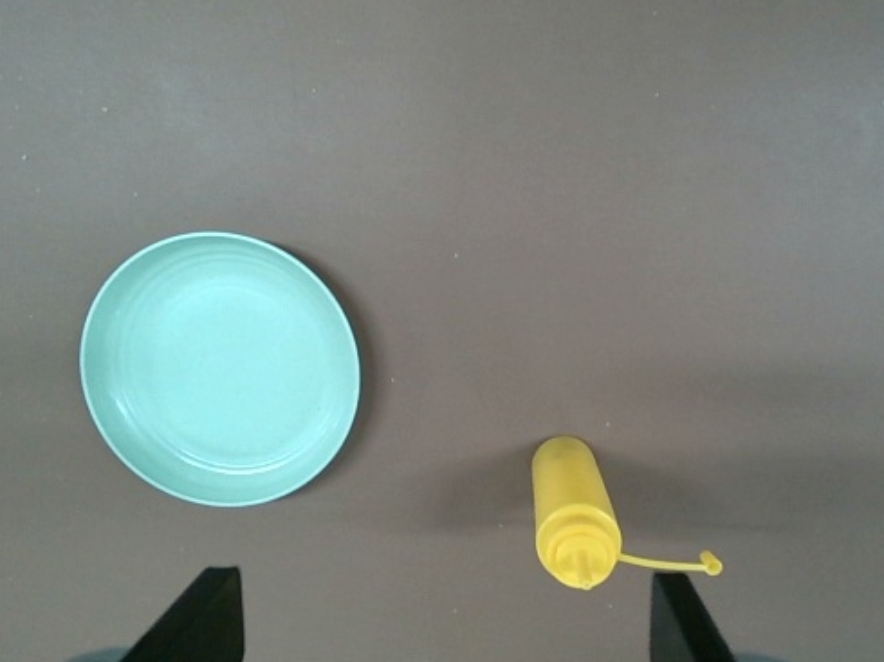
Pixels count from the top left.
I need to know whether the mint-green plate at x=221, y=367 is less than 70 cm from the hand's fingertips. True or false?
True

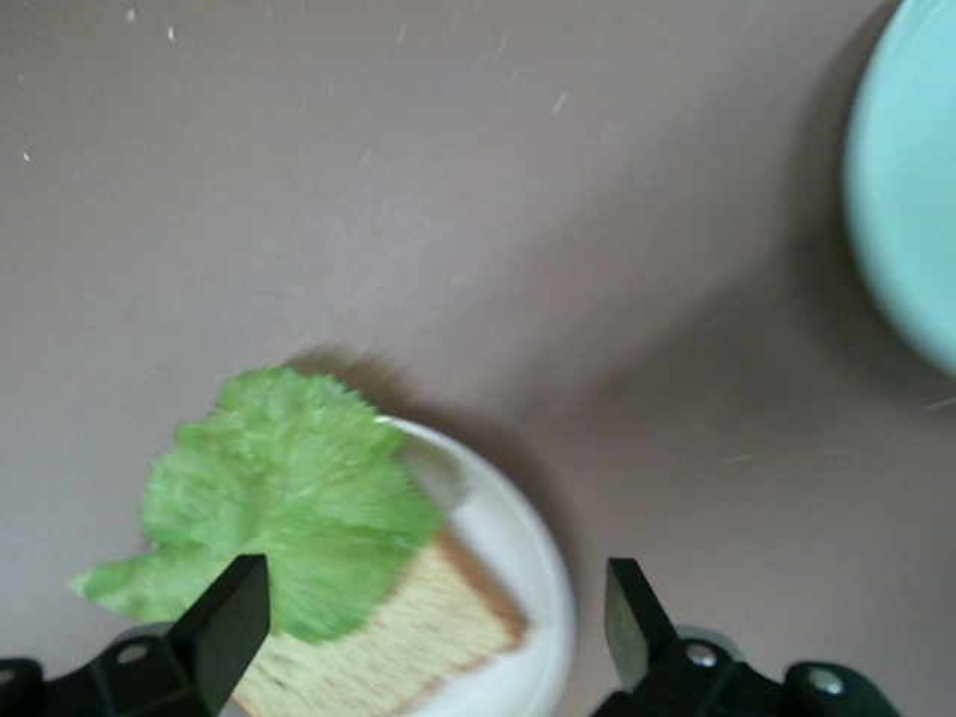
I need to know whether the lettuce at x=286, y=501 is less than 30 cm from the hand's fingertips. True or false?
True

